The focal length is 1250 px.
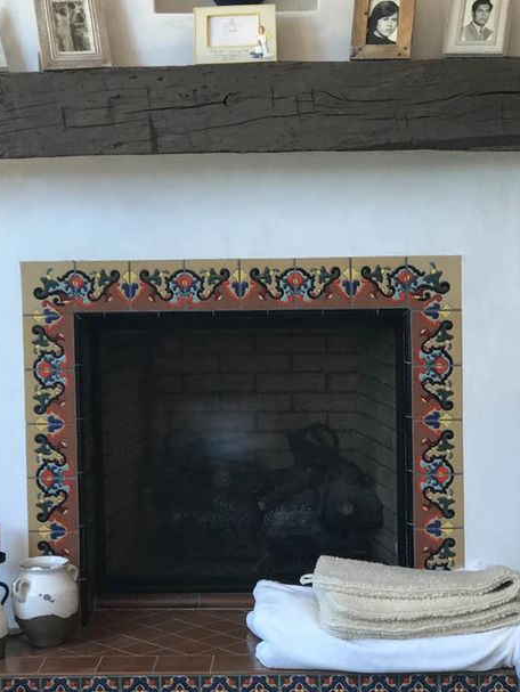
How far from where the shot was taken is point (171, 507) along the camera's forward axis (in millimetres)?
3457

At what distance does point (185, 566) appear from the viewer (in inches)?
136

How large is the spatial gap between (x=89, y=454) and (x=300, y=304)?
26.8 inches

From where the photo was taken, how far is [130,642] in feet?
10.2

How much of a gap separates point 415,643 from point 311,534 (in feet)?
1.92

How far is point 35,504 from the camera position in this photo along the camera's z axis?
10.6 feet

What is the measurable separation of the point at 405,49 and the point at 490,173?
1.26 ft

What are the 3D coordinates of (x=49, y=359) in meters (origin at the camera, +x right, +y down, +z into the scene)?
(-0.53, 0.03, 3.19)

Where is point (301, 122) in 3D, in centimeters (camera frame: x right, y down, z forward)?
(10, -53, 292)

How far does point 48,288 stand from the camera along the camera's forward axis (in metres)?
3.17

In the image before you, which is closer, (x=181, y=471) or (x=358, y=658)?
(x=358, y=658)

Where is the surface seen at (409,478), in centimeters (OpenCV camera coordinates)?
(38, 34, 319)

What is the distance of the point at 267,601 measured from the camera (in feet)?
10.2

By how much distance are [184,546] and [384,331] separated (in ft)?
2.68

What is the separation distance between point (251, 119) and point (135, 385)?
0.87 meters

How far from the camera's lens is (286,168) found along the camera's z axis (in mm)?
3112

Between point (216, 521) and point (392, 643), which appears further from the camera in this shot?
point (216, 521)

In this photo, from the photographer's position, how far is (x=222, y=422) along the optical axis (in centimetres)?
344

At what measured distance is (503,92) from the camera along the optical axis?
2.90 meters

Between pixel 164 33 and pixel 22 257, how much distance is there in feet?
2.19
